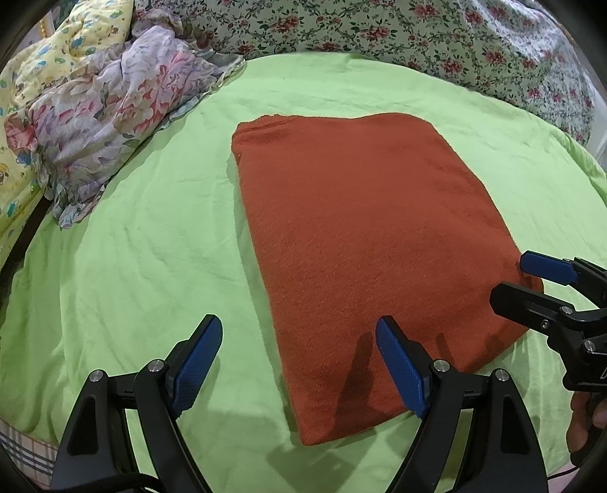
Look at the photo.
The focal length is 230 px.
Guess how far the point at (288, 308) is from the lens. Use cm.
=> ~14.9 centimetres
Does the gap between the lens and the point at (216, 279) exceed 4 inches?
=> yes
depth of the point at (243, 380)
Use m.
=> ~0.161 metres
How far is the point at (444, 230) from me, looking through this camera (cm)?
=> ~16.9 centimetres
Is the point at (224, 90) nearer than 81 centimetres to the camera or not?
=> yes
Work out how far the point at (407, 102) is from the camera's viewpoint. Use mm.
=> ~302 millimetres
